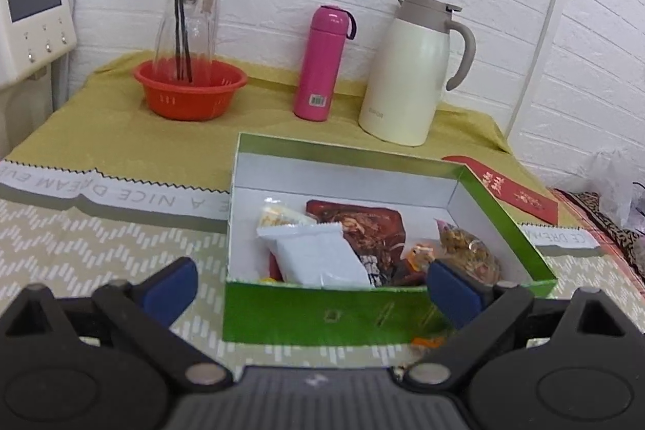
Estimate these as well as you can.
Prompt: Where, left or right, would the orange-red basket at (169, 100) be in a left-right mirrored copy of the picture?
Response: right

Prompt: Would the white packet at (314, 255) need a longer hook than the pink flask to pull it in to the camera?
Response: no

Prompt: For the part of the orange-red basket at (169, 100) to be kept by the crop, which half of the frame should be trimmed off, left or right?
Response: right

